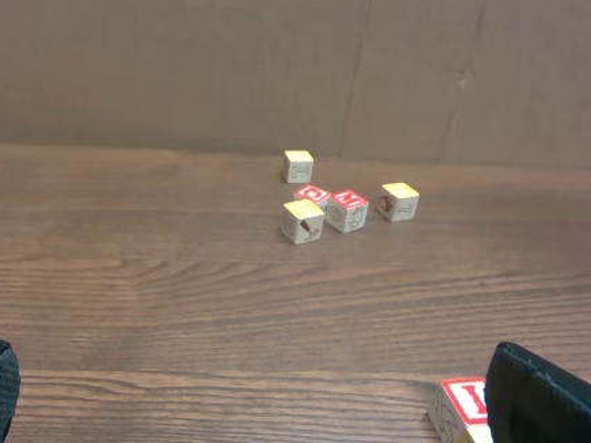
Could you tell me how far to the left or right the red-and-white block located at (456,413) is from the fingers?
Right 11.9 cm
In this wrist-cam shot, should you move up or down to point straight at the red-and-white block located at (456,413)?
Down
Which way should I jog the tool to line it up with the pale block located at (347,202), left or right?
Right
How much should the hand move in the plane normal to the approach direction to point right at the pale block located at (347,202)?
Right 10.2 cm, down 12.1 cm
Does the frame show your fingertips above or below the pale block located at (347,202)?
Below
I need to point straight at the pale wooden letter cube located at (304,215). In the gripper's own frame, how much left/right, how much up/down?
Right 5.5 cm, down 12.1 cm
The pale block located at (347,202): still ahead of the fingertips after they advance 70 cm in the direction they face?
No
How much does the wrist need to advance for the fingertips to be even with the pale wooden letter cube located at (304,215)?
30.9 cm
